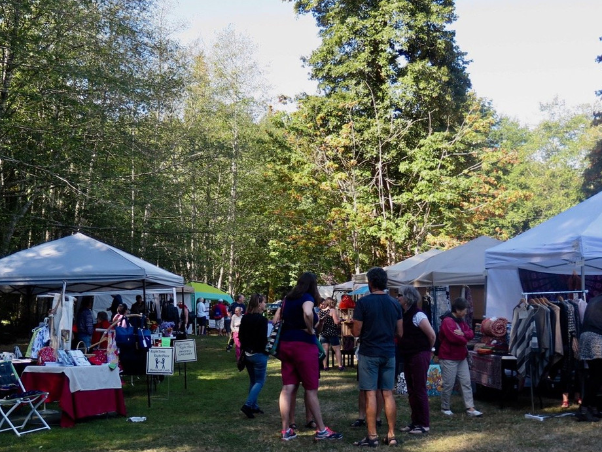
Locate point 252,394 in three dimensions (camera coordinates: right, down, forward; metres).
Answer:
(-0.59, 2.04, 9.12)

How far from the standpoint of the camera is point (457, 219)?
82.8ft

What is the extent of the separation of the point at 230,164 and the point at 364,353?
92.2ft

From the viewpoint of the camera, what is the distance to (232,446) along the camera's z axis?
742cm

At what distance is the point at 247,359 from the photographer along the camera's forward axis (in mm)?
9146

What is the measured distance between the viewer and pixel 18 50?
14.7 metres

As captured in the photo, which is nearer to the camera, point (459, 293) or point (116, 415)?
point (116, 415)

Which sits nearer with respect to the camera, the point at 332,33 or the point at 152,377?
the point at 152,377

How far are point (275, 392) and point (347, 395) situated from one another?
52.3 inches

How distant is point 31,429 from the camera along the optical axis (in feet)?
28.4

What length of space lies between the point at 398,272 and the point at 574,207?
4.85 m

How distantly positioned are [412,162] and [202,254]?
34.0ft

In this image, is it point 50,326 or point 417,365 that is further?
point 50,326

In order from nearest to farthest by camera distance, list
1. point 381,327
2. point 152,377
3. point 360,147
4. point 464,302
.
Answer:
1. point 381,327
2. point 464,302
3. point 152,377
4. point 360,147

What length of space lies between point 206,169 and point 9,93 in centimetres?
911

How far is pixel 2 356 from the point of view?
33.3 ft

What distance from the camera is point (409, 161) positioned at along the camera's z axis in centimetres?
2558

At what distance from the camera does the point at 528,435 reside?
762 centimetres

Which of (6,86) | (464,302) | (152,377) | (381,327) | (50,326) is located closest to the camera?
(381,327)

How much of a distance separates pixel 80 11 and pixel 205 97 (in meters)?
16.9

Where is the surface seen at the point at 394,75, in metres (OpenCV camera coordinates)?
(3.21, -5.13, 25.61)

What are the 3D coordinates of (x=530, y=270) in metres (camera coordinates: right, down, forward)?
(4.00, 0.78, 13.15)

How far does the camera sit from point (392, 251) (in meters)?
24.9
